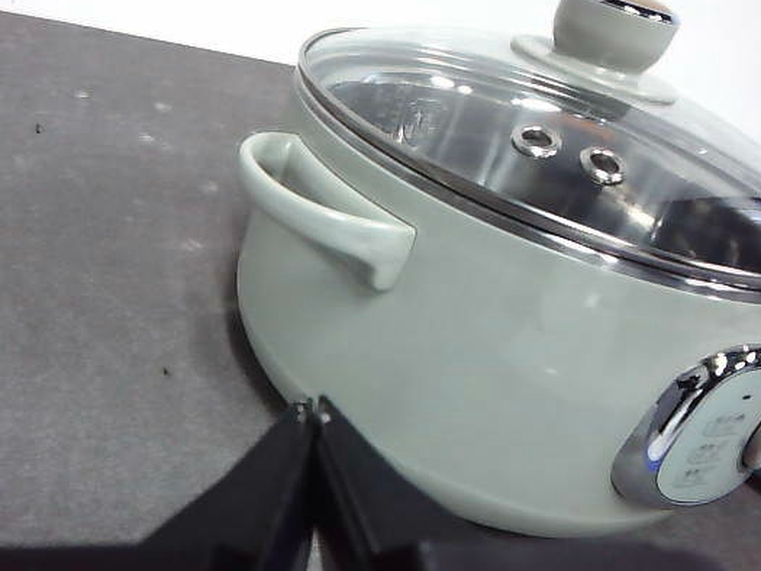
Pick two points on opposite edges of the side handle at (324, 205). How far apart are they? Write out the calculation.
True size ≈ 7.3 cm
Edge pixels: (239, 149), (407, 260)
Apparent size = √((407 − 239)² + (260 − 149)²) = 201 px
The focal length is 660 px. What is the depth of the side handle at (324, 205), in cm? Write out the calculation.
Distance = focal length × true size / apparent size = 660 × 7.3 / 201 = 24.0 cm
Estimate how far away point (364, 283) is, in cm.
23.7
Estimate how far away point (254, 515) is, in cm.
8.5
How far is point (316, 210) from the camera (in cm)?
21.9
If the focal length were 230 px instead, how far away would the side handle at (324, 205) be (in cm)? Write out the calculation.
Distance = focal length × true size / apparent size = 230 × 7.3 / 201 = 8.4 cm
